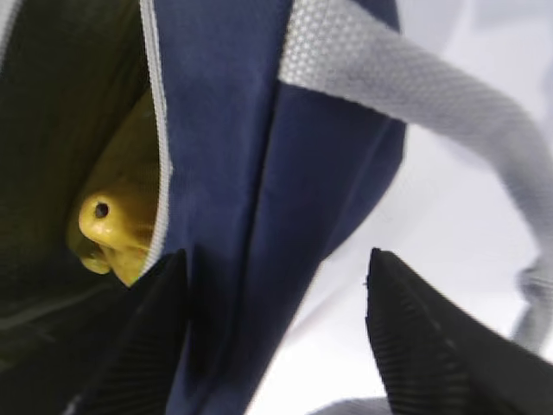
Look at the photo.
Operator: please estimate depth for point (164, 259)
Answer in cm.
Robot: About 11.0 cm.
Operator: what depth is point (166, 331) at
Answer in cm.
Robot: About 10.0 cm.
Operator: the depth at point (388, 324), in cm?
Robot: About 10.1 cm.
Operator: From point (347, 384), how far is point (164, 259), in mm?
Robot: About 241 mm.
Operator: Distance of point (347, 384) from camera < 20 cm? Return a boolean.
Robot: False
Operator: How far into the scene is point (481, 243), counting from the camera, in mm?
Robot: About 281 mm.
